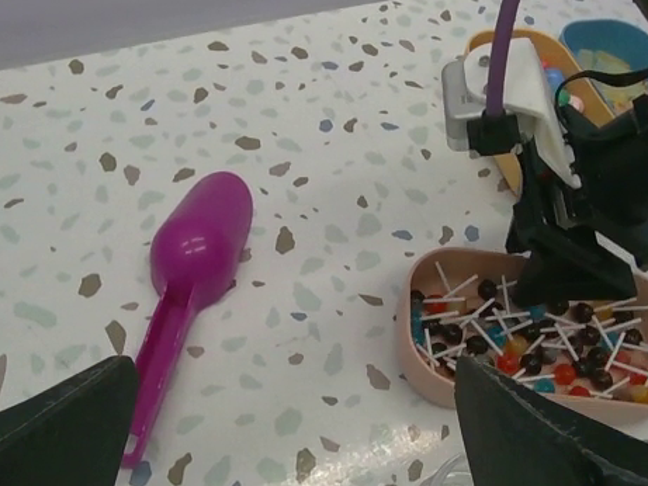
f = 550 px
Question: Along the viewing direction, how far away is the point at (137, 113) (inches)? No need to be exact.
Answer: 19 inches

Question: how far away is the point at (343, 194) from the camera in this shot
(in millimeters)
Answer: 444 millimeters

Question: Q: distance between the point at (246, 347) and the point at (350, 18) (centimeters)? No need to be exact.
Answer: 38 centimeters

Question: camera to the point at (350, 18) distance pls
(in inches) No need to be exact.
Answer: 23 inches

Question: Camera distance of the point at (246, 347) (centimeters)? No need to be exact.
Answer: 36 centimeters

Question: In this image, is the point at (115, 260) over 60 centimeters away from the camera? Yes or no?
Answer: no

